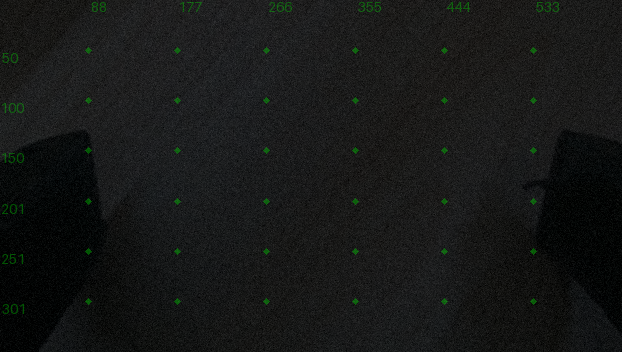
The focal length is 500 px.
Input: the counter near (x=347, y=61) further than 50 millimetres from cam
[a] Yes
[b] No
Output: a
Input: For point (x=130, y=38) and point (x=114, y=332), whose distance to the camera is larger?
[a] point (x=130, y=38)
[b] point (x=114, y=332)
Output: a
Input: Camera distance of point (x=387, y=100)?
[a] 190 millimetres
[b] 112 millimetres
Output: b
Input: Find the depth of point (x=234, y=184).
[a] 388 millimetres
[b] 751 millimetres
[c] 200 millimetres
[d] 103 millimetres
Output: d
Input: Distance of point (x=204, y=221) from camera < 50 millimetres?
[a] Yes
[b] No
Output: b
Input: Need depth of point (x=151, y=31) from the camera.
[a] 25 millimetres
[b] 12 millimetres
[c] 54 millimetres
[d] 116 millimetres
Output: d
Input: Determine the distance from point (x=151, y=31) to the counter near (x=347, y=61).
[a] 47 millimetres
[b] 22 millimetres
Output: a
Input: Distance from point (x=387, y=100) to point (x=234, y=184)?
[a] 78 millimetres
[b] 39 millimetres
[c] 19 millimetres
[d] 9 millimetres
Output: b
